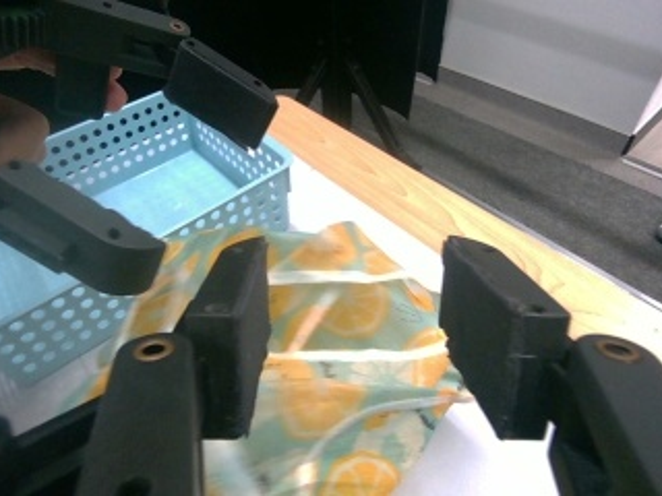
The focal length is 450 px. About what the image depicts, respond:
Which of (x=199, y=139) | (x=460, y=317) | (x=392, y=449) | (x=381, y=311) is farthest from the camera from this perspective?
(x=199, y=139)

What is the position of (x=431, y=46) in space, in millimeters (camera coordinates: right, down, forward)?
(406, -819, 1831)

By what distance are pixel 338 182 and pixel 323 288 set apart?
0.27 meters

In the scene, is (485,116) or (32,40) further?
(485,116)

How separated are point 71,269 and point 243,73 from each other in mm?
99

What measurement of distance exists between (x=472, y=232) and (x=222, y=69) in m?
0.36

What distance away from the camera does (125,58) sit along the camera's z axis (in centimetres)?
16.0

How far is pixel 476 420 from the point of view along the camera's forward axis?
0.32m

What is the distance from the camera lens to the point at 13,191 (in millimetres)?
100

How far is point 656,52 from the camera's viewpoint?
1309mm

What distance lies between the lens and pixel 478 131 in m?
1.65

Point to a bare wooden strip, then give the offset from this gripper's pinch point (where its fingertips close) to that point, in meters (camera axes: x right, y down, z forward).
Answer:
(458, 218), offset (0.130, -0.038, 0.370)

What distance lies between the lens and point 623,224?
1.31 m

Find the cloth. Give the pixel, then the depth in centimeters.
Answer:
(344, 311), 26.8 centimeters

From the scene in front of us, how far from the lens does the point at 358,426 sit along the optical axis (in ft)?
0.77

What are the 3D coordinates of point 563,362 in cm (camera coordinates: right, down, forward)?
(3.7, 1.8, 7.3)

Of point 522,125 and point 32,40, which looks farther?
point 522,125

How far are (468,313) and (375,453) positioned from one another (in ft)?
0.56

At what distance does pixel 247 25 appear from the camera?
133.8cm
